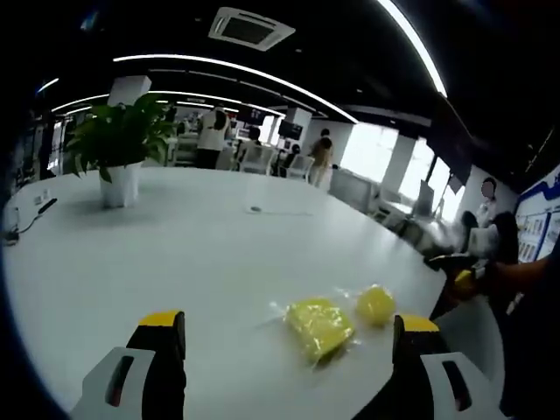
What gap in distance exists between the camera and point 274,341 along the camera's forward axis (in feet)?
0.729

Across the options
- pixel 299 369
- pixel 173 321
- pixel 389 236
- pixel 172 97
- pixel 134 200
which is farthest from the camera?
pixel 172 97

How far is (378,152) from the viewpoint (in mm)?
4584

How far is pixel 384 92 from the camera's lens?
2.677 m

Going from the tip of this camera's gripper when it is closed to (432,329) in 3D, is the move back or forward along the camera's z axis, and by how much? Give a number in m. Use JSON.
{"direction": "back", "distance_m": 0.060}

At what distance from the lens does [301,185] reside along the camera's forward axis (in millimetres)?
1237

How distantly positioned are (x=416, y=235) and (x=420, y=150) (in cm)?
439.8

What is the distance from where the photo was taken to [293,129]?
3.507 meters

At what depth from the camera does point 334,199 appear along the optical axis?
1170 millimetres

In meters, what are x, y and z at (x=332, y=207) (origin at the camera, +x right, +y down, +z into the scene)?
(0.227, -0.111, 0.959)

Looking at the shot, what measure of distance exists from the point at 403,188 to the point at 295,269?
4.872 m

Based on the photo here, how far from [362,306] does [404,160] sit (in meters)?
5.119

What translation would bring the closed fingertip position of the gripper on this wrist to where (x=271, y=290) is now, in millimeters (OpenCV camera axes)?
(-30, 58, 191)

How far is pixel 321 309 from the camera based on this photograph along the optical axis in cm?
25.5

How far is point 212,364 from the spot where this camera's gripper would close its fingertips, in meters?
0.147

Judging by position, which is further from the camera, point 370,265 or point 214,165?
point 214,165

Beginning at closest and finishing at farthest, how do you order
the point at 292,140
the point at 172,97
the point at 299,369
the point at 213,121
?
the point at 299,369, the point at 213,121, the point at 292,140, the point at 172,97

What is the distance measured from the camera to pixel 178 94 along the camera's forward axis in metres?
4.421

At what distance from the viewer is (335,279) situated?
39.5cm

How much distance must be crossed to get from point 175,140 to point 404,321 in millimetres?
3374

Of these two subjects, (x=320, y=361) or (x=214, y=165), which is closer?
(x=320, y=361)

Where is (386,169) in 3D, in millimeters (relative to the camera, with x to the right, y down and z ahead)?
(2667, -1647, 4452)

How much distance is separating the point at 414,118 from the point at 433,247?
3.965 meters

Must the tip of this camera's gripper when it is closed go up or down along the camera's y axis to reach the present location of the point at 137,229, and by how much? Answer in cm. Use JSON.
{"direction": "up", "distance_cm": 4.9}

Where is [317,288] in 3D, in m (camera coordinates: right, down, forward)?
(0.054, 0.118, 0.353)

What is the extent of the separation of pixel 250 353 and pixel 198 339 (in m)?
0.070

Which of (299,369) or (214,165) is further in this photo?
(214,165)
